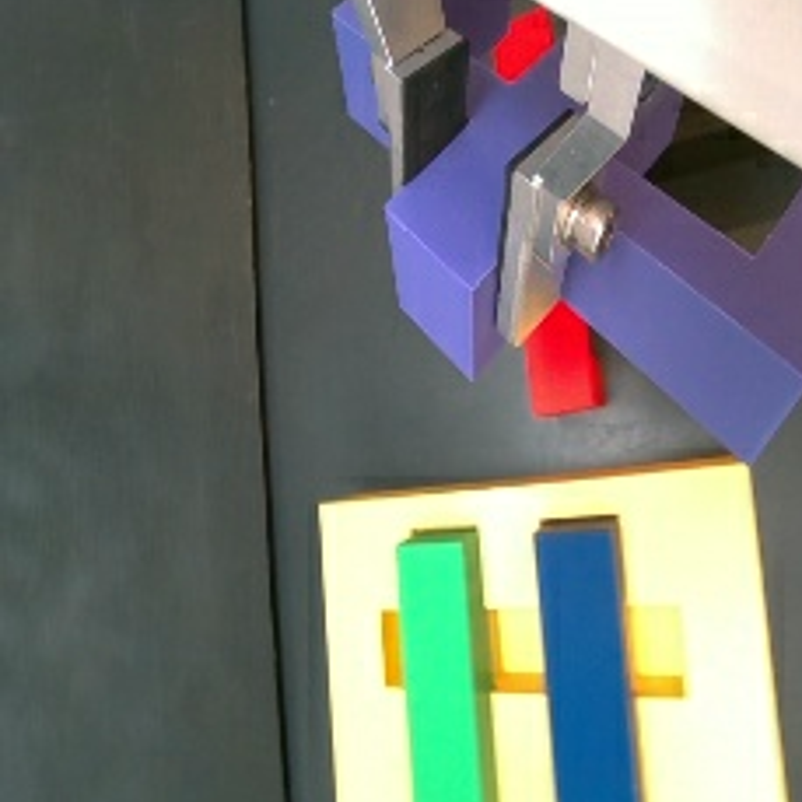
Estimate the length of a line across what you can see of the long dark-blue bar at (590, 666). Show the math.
Real size ~ 3.4 cm
Edge pixels: (549, 670), (626, 664)
Size in pixels = sqrt((626 - 549)**2 + (670 - 664)**2) = 77 px
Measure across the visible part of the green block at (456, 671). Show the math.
Real size ~ 4.3 cm
Edge pixels: (404, 676), (488, 669)
Size in pixels = sqrt((488 - 404)**2 + (676 - 669)**2) = 84 px
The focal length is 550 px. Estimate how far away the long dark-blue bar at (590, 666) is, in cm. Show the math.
Depth = focal length * real size / size in pixels = 550 * 3.4 / 77 = 24.3 cm
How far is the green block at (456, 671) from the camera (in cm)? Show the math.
Depth = focal length * real size / size in pixels = 550 * 4.3 / 84 = 28.2 cm
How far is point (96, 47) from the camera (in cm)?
37.7
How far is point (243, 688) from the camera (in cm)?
37.9
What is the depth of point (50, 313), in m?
0.347
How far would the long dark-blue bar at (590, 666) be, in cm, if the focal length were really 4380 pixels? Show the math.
Depth = focal length * real size / size in pixels = 4380 * 3.4 / 77 = 193.4 cm
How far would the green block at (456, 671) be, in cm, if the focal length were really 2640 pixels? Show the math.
Depth = focal length * real size / size in pixels = 2640 * 4.3 / 84 = 135.1 cm
